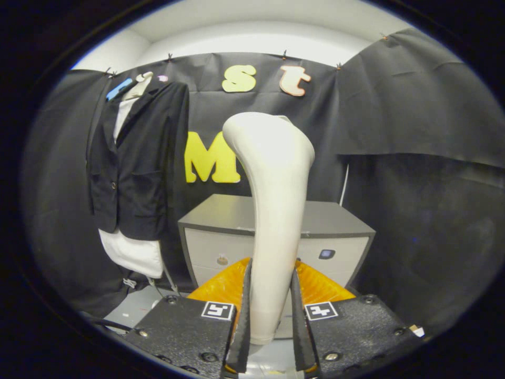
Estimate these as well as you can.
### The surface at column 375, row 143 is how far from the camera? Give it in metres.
Roughly 0.540 metres from the viewpoint.

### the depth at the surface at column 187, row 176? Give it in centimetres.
Depth: 87.4 centimetres.

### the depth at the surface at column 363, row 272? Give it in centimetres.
Around 59.1 centimetres.

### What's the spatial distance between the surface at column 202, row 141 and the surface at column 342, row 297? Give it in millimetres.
They're about 910 millimetres apart.

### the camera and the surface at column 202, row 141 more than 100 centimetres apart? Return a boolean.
False

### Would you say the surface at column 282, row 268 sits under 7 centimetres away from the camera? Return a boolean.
False

